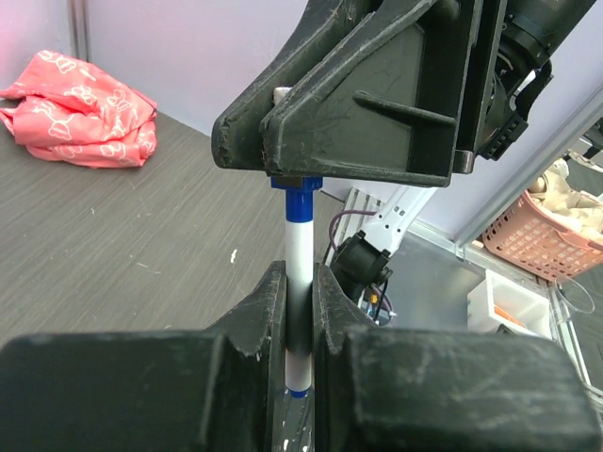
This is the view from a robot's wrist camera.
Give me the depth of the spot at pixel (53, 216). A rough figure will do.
~59 centimeters
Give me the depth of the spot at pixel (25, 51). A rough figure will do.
~75 centimeters
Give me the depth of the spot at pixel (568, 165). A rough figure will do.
~121 centimeters
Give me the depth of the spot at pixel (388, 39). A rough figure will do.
~11 centimeters
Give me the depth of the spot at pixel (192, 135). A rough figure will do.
~84 centimeters
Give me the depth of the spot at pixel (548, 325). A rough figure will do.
~74 centimeters
